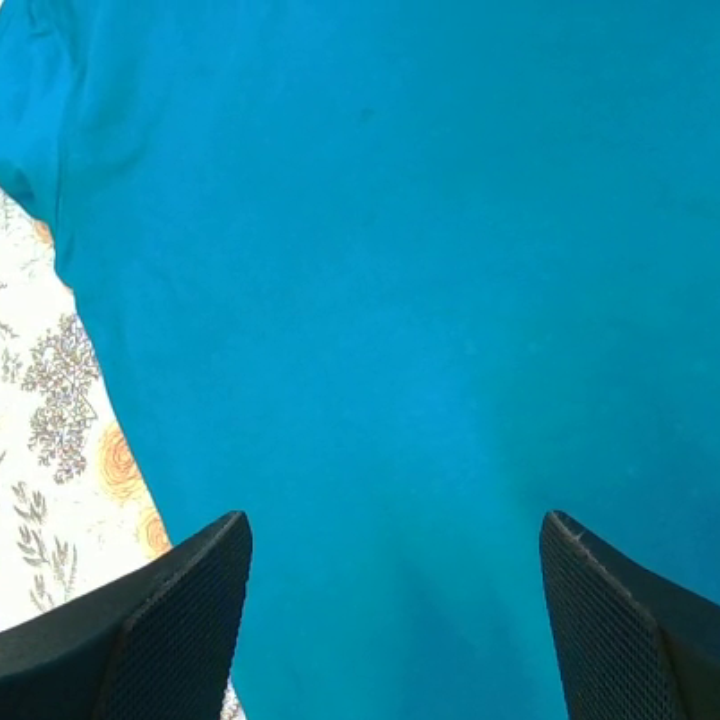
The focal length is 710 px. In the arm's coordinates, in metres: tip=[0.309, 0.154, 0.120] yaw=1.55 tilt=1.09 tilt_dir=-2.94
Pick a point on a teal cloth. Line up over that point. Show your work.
Teal cloth: at (428, 273)
Where the gripper would land: (517, 542)
Error right in the picture ≈ -0.031 m
Error up in the picture ≈ 0.103 m
Picture right, in the arm's axes = (cos(yaw), sin(yaw)) = (cos(1.55), sin(1.55)) = (0.021, 1.000)
Picture up, in the arm's axes = (-sin(yaw), cos(yaw)) = (-1.000, 0.021)
Move = error right · picture right + error up · picture up = -0.031 · (0.021, 1.000) + 0.103 · (-1.000, 0.021) = (-0.104, -0.029) m
Goal = tip + move = (0.309, 0.154) + (-0.104, -0.029) = (0.205, 0.125) m
Distance to move = √((-0.104)² + (-0.029)²) = 0.108 m
Lined up to begin with (within 0.02 m)? 0.108 ≥ 0.02, so no
